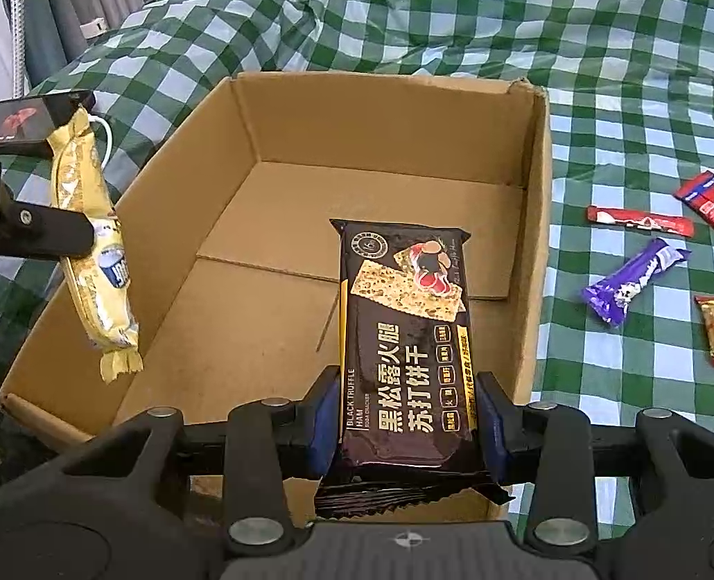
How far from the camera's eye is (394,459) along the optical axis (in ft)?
0.391

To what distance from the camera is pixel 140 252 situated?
1.200 ft

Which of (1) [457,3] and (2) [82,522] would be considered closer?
(2) [82,522]

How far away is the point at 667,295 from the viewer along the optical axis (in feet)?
1.203

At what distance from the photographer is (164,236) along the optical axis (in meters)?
0.391

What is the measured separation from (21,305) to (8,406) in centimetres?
11.2

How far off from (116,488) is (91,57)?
0.547 m

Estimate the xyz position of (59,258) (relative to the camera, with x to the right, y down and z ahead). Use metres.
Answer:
(-0.127, -0.012, 0.194)

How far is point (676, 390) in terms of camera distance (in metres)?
0.314

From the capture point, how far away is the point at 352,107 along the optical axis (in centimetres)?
42.9

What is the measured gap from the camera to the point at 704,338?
334 millimetres

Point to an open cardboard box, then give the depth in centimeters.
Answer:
[537,225], 27.5 centimeters

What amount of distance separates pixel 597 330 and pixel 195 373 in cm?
30.0

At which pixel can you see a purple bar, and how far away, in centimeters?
[634, 280], 35.3 centimeters

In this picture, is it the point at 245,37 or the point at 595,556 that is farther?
the point at 245,37

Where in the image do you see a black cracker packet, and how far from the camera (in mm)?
(405, 322), 150 mm

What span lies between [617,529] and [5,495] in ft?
0.976

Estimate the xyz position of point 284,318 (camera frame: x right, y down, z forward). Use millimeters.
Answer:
(-54, 21, 384)

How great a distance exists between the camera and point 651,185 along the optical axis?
441 millimetres

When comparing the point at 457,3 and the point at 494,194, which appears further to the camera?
the point at 457,3
